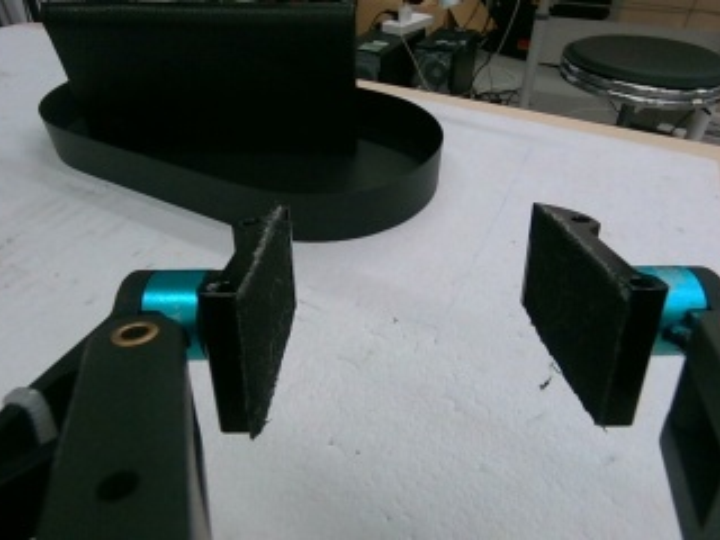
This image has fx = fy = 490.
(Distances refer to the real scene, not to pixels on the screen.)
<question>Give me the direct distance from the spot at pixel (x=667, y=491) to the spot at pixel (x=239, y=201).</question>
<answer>Close to 224 mm.</answer>
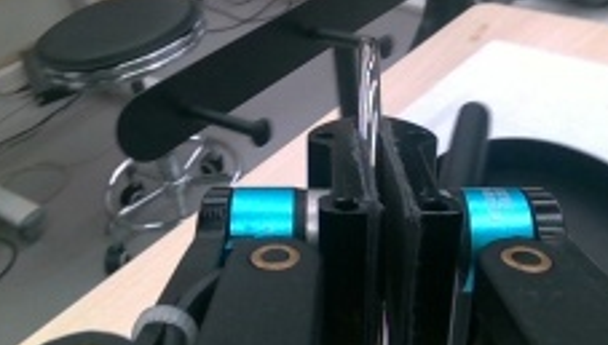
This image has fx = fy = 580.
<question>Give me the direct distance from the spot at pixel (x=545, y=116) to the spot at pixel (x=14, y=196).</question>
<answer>Close to 1396 mm.</answer>
